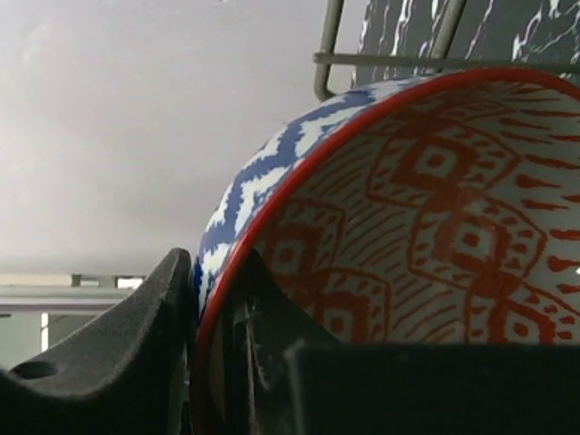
1. Where along the depth axis is point 298,166, counting from the camera in centimeters? Reply in plain English.
The distance between the lens and point 298,166 is 10.6 centimetres.
2. what is the distance from camera to point 132,76 minus the distance to point 63,404
Measure in centimeters. Reply in plain English.
How much farther point 132,76 is than point 63,404 from the camera: 56.5 centimetres.
3. What's the camera depth reading for point 153,54 in centimeters? Reply in plain English.
Point 153,54 lies at roughly 58.9 centimetres from the camera.
